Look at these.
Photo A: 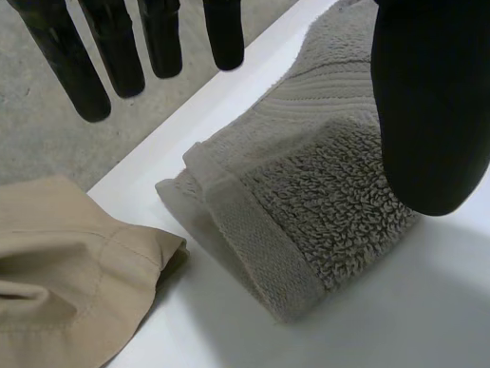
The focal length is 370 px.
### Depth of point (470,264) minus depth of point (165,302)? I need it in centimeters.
-7

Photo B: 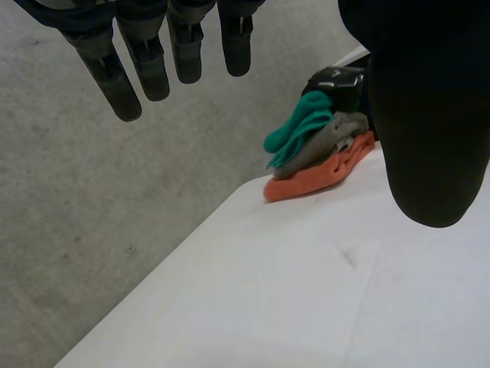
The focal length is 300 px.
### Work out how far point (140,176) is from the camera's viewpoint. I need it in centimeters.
76

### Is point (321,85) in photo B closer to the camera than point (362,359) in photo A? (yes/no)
No

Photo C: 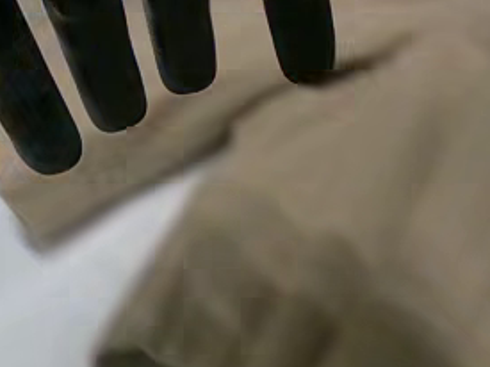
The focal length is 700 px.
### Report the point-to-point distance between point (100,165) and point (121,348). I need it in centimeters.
12

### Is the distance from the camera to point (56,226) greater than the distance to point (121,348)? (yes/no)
Yes

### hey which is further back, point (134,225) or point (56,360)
point (134,225)

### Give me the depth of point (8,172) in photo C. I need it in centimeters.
37

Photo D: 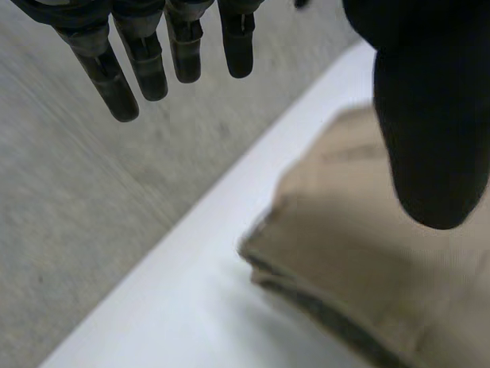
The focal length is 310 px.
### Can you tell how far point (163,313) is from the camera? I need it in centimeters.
38

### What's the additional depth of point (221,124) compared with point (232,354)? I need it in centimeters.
39

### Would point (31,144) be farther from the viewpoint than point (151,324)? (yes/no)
Yes

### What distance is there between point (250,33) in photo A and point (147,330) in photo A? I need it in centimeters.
53

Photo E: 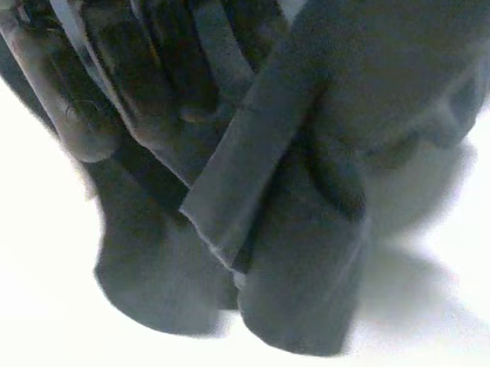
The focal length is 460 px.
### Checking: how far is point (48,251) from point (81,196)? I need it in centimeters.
9

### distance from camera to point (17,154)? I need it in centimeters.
61

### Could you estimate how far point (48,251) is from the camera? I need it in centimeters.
62

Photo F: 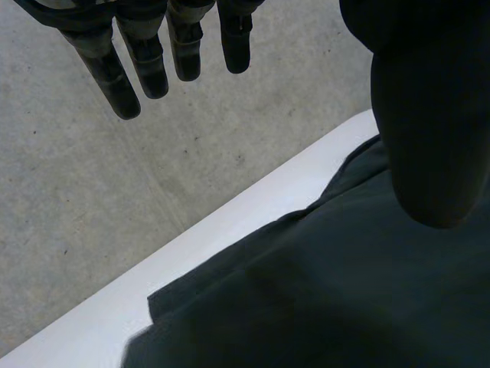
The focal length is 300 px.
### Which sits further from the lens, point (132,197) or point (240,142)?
point (240,142)

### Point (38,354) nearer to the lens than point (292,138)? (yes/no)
Yes

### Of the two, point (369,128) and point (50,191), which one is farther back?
point (369,128)

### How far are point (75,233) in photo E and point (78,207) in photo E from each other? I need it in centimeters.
8

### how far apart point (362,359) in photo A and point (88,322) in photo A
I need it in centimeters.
14

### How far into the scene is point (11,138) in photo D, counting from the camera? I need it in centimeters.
48

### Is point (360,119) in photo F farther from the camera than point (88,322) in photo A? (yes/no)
Yes

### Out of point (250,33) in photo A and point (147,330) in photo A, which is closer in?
point (147,330) in photo A

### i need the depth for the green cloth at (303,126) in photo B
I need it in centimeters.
62

